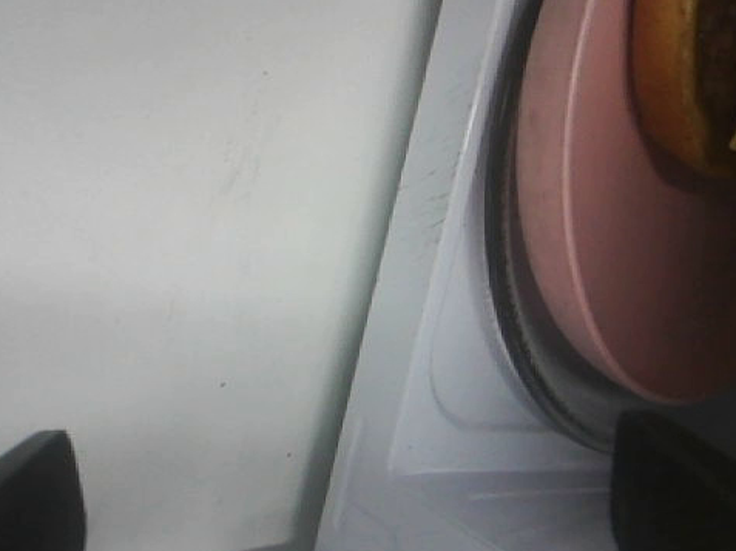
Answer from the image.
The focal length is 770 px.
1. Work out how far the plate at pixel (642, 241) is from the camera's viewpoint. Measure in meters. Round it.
0.30 m
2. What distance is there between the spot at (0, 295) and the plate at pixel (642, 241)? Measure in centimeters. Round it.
23 cm
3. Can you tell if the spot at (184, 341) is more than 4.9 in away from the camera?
yes
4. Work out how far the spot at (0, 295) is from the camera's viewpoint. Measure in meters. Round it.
0.22 m
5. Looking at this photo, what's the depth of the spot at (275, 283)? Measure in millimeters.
274 mm
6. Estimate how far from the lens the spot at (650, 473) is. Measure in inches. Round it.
4 in
